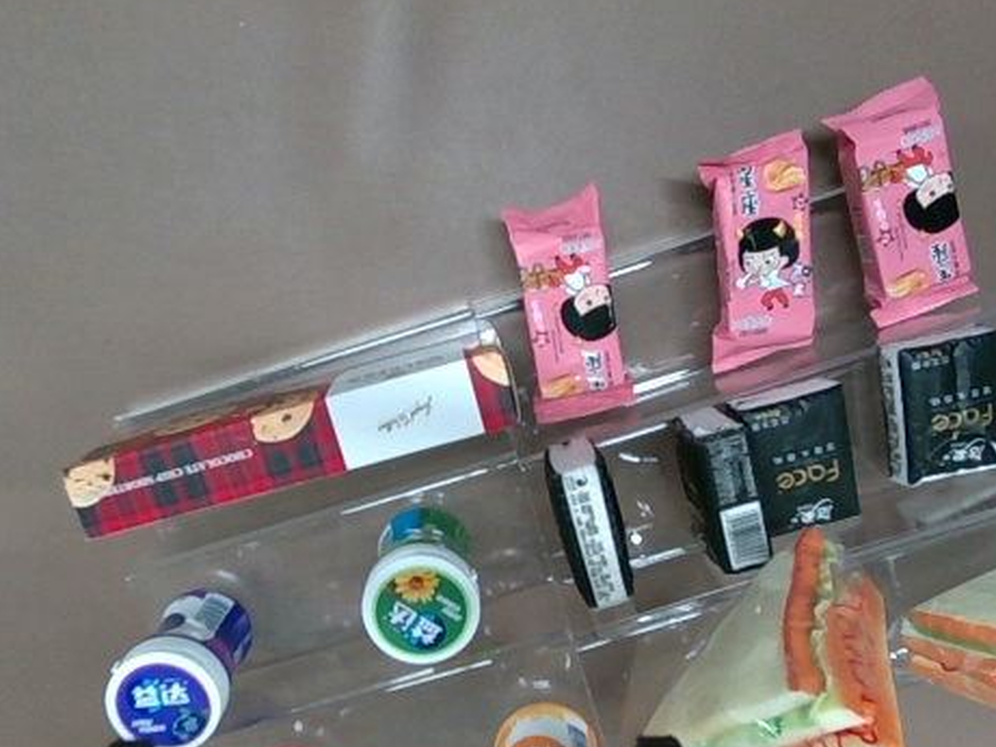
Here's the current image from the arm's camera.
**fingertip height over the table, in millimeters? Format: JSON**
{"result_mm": 392}

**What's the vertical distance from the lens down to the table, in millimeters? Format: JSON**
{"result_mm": 532}

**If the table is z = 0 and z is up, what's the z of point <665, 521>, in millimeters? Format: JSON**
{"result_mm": 21}

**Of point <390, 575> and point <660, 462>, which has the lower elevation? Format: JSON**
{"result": "point <660, 462>"}

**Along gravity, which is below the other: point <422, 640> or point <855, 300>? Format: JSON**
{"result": "point <855, 300>"}

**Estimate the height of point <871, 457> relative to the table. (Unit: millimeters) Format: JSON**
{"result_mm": 79}

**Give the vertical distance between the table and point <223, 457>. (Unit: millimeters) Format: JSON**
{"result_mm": 114}

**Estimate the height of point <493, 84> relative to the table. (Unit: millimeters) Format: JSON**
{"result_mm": 0}

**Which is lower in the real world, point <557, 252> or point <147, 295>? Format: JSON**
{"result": "point <147, 295>"}

